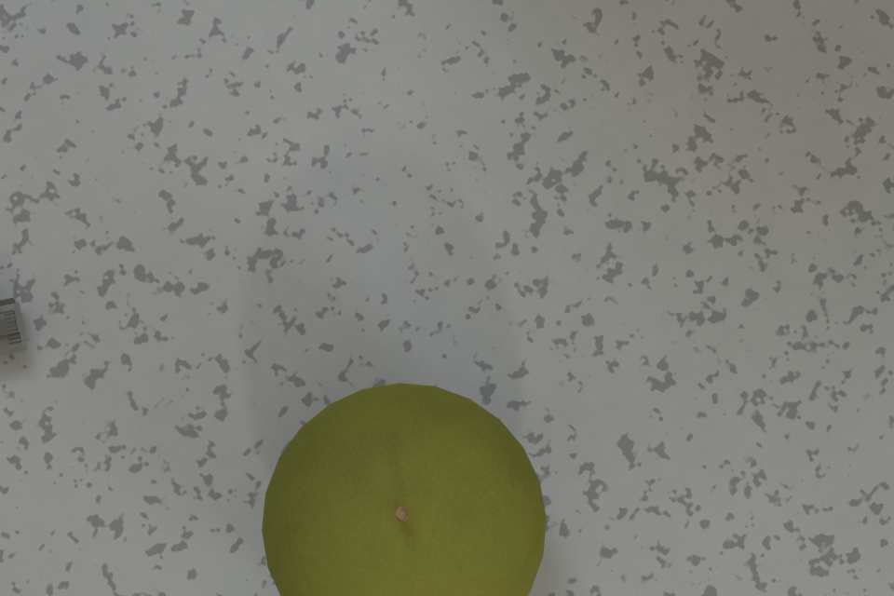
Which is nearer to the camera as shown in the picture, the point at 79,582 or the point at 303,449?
the point at 303,449

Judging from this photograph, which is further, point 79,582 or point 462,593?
point 79,582

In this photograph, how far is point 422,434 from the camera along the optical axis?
1.415ft

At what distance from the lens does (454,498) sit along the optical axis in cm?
42.6

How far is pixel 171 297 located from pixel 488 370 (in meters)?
0.077

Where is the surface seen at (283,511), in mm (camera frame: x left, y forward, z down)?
(35, 435, 45)

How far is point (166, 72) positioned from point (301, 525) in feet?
0.424

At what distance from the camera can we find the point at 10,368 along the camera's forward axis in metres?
0.487

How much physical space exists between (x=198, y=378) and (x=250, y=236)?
36 millimetres

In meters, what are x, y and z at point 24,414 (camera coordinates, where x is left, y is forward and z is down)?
(0.100, 0.485, 0.028)

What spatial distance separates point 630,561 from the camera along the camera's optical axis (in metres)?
0.480

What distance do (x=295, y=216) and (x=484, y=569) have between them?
0.360 ft

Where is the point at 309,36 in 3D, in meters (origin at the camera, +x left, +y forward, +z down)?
(0.034, 0.501, -0.064)

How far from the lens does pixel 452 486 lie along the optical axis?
0.427 m

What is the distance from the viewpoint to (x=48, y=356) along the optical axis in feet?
1.598

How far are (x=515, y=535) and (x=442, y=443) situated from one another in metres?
0.025

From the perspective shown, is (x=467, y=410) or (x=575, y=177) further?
(x=575, y=177)

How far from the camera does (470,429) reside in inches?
17.18

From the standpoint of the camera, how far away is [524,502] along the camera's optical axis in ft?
1.433

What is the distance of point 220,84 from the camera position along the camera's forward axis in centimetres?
49.9

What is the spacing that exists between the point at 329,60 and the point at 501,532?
134 mm
